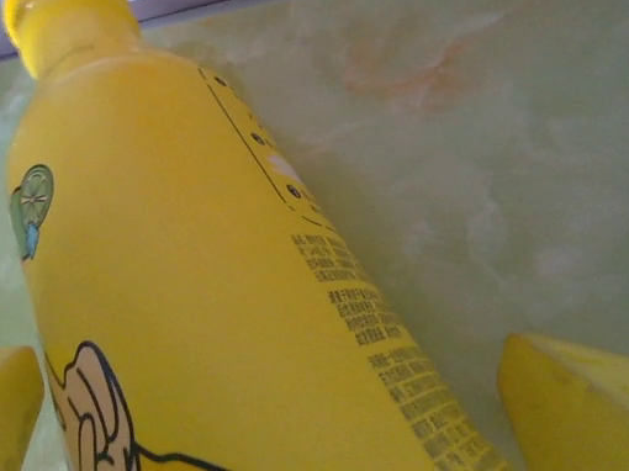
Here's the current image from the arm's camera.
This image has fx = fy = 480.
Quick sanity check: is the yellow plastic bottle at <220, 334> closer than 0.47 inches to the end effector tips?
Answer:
No
